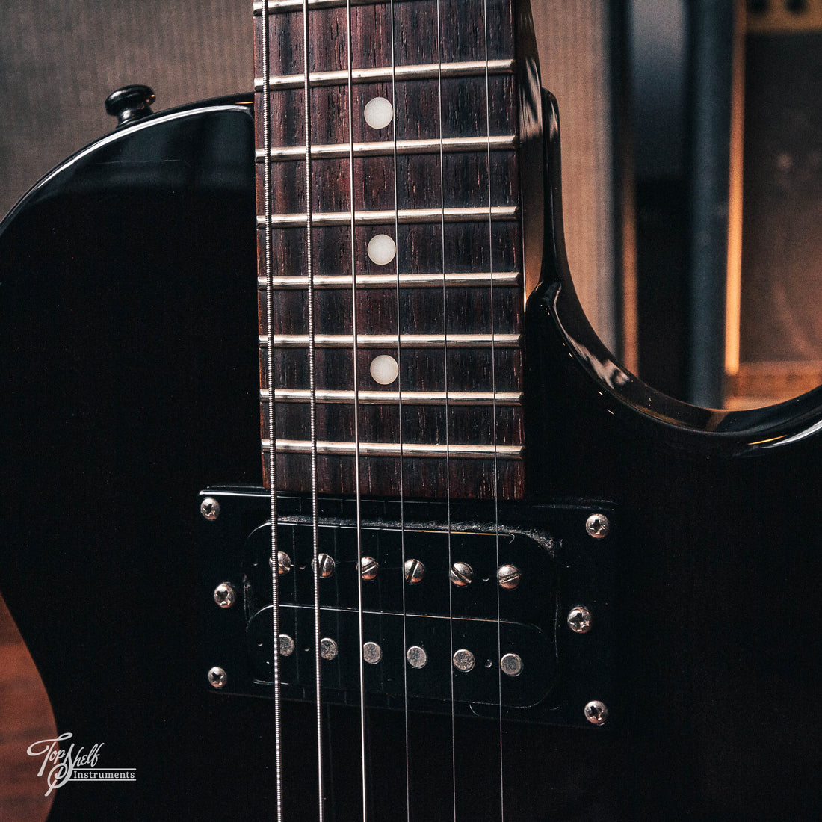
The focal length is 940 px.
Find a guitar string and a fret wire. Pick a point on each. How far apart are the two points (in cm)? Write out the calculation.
Guitar string: pixel (356, 414), depth ≈ 20.6 cm
Fret wire: pixel (387, 75), depth ≈ 19.9 cm
Gap in the image plane ≈ 7.2 cm
Depth gap = 20.6 - 19.9 = 0.7 cm
Straight-line distance = √(gap in the image plane² + depth gap²) = √(7.2² + 0.7²) = 7.2 cm
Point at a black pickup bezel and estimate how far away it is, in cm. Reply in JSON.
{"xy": [549, 615], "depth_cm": 19.9}
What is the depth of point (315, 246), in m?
0.206
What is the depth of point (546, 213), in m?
0.208
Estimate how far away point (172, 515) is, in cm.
22.3
